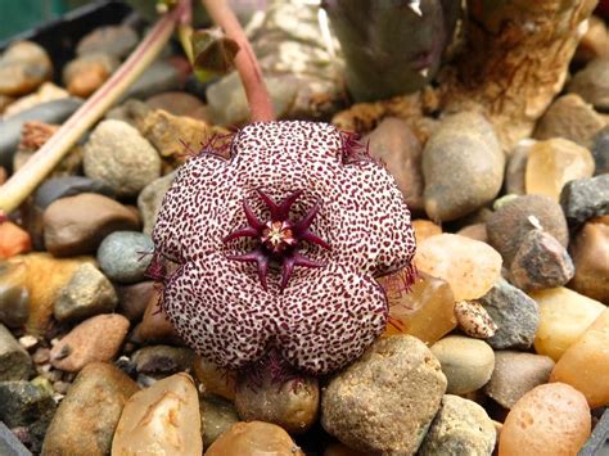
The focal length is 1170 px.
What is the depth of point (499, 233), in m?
0.20
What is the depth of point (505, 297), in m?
0.19
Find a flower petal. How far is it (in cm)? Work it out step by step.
Location: (373, 221)
Edges: (361, 162), (383, 274)
Size in the image = √((383 − 361)² + (274 − 162)²) = 114 px
Real size ≈ 1.7 cm
Depth = focal length × real size ÷ size in the image = 1170 × 1.7 ÷ 114 = 17.4 cm
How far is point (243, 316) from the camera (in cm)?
16.9
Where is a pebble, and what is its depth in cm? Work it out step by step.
Location: (461, 166)
Edges: (447, 220), (476, 113)
Size in the image = √((476 − 447)² + (220 − 113)²) = 111 px
Real size ≈ 2.0 cm
Depth = focal length × real size ÷ size in the image = 1170 × 2.0 ÷ 111 = 21.1 cm
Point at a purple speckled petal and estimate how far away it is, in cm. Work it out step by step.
Location: (220, 310)
Edges: (180, 269), (261, 355)
Size in the image = √((261 − 180)² + (355 − 269)²) = 118 px
Real size ≈ 1.7 cm
Depth = focal length × real size ÷ size in the image = 1170 × 1.7 ÷ 118 = 16.9 cm
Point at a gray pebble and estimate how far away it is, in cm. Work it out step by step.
Location: (510, 316)
Edges: (499, 280), (522, 348)
Size in the image = √((522 − 499)² + (348 − 280)²) = 72 px
Real size ≈ 1.1 cm
Depth = focal length × real size ÷ size in the image = 1170 × 1.1 ÷ 72 = 17.9 cm
